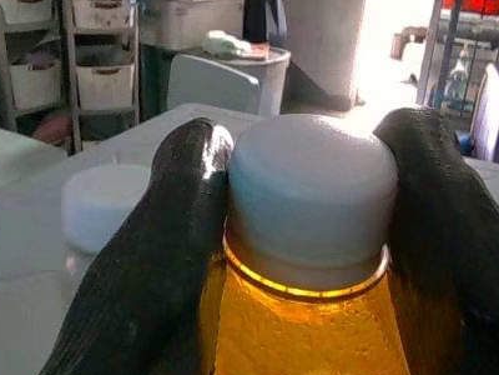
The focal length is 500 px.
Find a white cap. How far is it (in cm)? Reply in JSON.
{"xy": [312, 183], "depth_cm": 7.4}
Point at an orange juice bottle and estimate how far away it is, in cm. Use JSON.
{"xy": [308, 345], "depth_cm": 8.5}
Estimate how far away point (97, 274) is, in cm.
6.1
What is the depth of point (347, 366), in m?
0.085
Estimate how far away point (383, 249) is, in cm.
8.3
